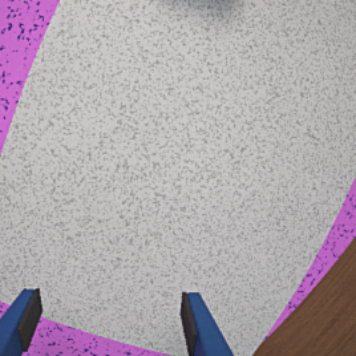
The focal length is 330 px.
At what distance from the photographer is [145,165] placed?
0.19m

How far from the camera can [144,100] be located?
18.2 centimetres

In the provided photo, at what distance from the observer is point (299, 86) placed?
0.20 m

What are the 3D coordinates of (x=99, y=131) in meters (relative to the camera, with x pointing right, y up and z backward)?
(-0.045, 0.027, -0.181)

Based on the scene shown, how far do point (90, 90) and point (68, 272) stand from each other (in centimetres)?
11.5

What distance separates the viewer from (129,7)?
0.17 meters

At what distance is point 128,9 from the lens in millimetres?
169

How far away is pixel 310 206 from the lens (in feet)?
0.71

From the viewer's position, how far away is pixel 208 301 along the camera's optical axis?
0.22 m

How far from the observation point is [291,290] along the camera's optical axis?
230mm

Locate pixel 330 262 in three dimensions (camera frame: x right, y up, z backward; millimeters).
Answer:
(121, -63, -232)

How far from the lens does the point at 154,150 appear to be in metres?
0.19

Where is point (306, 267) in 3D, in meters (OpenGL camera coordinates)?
(0.099, -0.066, -0.228)
